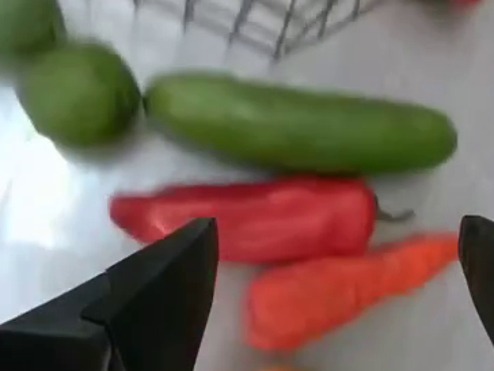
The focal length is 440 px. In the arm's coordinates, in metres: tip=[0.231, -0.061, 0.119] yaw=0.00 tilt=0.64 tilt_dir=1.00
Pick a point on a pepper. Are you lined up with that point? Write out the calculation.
Pepper: at (289, 219)
Spot straight below the gripper: (244, 240)
Offset right in the picture ≈ 0.019 m
Offset up in the picture ≈ 0.009 m
Picture right, in the arm's axes = (cos(yaw), sin(yaw)) = (cos(0.00), sin(0.00)) = (1.000, 0.000)
Picture up, in the arm's axes = (-sin(yaw), cos(yaw)) = (0.000, 1.000)
Move = offset right × picture right + offset up × picture up = 0.019 × (1.000, 0.000) + 0.009 × (0.000, 1.000) = (0.019, 0.009) m
New position = tip + move = (0.231, -0.061) + (0.019, 0.009) = (0.250, -0.052) m
Distance to move = √(0.019² + 0.009²) = 0.021 m
Lined up (within 0.02 m)? 0.021 ≥ 0.02, so no
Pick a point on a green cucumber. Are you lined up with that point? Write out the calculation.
Green cucumber: at (281, 128)
Spot straight below the gripper: (244, 240)
Offset right in the picture ≈ 0.013 m
Offset up in the picture ≈ 0.049 m
Picture right, in the arm's axes = (cos(yaw), sin(yaw)) = (cos(0.00), sin(0.00)) = (1.000, 0.000)
Picture up, in the arm's axes = (-sin(yaw), cos(yaw)) = (0.000, 1.000)
Move = offset right × picture right + offset up × picture up = 0.013 × (1.000, 0.000) + 0.049 × (0.000, 1.000) = (0.013, 0.049) m
New position = tip + move = (0.231, -0.061) + (0.013, 0.049) = (0.244, -0.012) m
Distance to move = √(0.013² + 0.049²) = 0.051 m
Lined up (within 0.02 m)? 0.051 ≥ 0.02, so no
